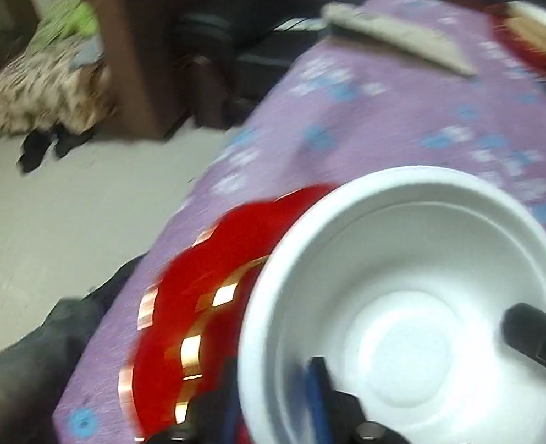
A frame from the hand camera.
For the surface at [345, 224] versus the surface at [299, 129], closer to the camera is the surface at [345, 224].
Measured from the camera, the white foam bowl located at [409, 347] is 5.1 inches away.
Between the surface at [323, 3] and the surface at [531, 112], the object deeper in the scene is the surface at [323, 3].
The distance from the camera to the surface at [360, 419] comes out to 3.1 inches.
